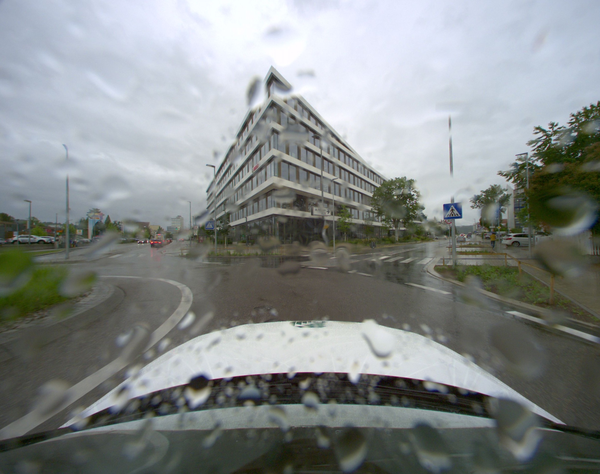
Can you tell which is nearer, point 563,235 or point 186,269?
point 563,235

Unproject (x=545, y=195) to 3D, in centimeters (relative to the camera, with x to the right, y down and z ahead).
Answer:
(1217, -199, 1133)

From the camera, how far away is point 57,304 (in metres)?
4.42

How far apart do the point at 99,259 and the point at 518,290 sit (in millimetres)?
24998

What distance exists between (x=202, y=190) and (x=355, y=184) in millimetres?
13507

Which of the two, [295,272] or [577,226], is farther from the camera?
[577,226]

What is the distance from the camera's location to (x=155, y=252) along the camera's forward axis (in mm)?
40617

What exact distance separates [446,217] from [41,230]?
98737 mm

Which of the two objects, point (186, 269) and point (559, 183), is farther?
point (186, 269)

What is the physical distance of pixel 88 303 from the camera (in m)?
4.61

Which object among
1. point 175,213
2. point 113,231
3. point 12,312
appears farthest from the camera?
point 113,231

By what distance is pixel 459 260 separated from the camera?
1434 centimetres

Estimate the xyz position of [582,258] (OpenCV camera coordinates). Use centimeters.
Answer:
(1345, 107, 1083)

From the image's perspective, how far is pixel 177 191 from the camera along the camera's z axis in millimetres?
19006

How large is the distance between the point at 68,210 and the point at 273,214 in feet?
81.5

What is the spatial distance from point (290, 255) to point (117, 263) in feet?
39.7

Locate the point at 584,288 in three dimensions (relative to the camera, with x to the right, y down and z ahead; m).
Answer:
(7.40, 1.39, 5.93)

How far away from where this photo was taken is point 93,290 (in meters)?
5.74

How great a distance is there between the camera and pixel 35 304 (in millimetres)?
4008

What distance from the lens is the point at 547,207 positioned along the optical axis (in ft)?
35.6

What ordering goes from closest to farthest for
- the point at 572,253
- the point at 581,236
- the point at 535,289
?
the point at 535,289 < the point at 581,236 < the point at 572,253

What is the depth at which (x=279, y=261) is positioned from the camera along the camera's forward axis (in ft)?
66.7

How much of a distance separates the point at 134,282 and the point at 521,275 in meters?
13.6
